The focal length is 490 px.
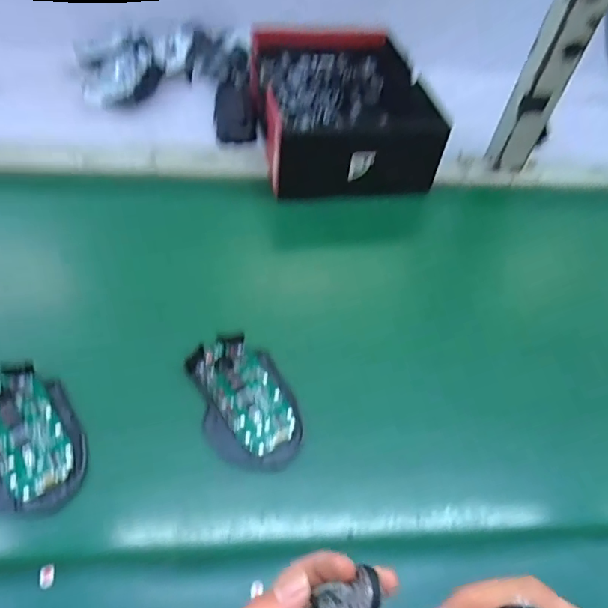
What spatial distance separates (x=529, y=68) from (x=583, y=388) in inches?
19.11

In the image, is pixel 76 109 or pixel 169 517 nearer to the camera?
pixel 169 517

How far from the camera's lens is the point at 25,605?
0.304 metres

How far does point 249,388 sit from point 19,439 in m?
0.168

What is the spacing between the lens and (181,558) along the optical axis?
324mm

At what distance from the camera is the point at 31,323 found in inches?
20.59

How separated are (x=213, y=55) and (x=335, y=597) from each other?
65.4cm

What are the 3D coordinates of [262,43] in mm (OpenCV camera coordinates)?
(-53, -331, 625)

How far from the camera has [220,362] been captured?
1.343 feet

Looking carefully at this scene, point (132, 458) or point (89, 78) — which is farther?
point (89, 78)

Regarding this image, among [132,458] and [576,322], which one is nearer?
[132,458]

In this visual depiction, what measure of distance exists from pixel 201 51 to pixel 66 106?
0.191 m

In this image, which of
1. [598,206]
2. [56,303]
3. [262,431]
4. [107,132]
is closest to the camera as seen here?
[262,431]

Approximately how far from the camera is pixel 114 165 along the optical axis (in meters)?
0.570

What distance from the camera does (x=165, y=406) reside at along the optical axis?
611 mm

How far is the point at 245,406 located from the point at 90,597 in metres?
0.157

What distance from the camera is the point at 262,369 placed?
0.408m

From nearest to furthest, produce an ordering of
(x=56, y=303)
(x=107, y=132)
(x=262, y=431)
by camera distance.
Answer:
(x=262, y=431), (x=56, y=303), (x=107, y=132)

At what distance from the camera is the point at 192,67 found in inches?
26.56

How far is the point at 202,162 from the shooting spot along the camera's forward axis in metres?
0.583

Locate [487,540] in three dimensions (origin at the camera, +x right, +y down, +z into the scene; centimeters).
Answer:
(13.8, 17.7, 36.8)

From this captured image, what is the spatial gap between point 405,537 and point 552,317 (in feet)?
1.778

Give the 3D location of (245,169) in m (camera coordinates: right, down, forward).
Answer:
(-0.070, -0.161, 0.587)
